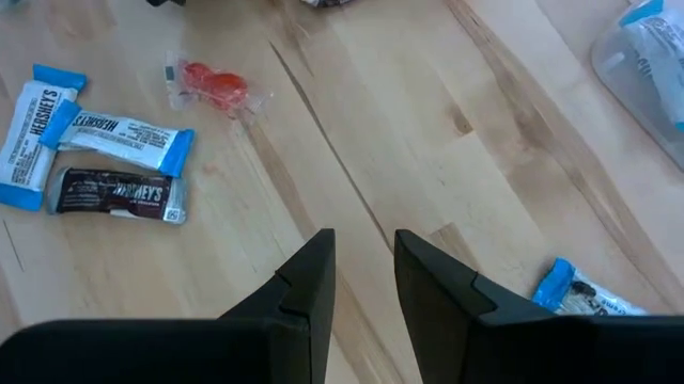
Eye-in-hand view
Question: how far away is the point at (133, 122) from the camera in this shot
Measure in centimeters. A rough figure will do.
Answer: 22

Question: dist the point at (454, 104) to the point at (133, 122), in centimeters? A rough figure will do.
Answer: 21

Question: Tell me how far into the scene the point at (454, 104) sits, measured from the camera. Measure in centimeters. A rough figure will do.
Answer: 23

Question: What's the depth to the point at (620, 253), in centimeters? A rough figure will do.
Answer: 21

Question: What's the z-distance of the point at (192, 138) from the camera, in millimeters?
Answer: 225

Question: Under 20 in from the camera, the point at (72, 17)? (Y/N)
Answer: Y

